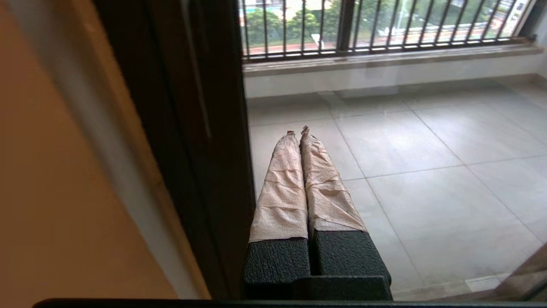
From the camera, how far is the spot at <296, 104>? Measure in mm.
1952 millimetres
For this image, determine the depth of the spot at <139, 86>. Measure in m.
0.215 metres
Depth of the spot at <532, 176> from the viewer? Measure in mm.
1500 millimetres
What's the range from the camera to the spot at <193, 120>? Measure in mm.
252 millimetres
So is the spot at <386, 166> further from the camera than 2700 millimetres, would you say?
no
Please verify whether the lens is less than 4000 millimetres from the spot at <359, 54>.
yes
